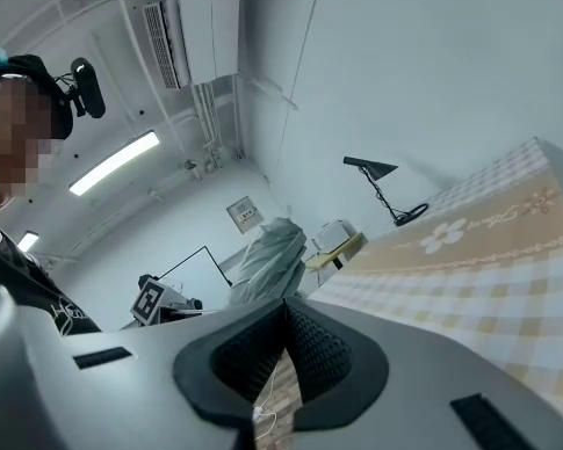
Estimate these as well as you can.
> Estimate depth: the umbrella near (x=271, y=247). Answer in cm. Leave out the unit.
23.2
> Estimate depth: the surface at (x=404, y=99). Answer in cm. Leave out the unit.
71.4
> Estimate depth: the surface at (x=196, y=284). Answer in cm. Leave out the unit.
224.3
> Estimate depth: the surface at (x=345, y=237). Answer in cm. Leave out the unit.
184.0
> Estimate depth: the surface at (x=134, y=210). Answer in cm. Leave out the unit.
262.9
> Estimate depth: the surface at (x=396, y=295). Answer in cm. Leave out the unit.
42.8
